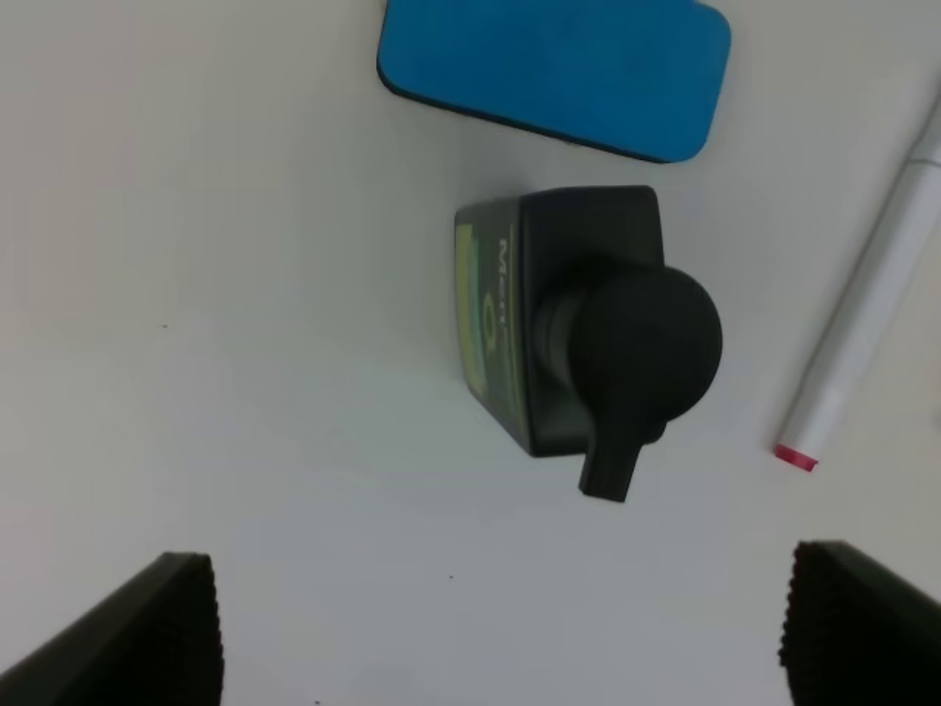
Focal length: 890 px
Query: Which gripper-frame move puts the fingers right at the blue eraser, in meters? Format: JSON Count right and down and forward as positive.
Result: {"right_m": 0.043, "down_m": -0.046, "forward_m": 0.200}
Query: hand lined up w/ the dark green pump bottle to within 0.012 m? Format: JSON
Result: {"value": false}
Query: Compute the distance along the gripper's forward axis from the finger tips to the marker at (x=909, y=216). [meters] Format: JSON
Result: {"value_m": 0.211}
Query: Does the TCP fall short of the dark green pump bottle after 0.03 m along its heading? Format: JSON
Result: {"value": true}
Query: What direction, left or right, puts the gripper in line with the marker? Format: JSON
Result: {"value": "right"}
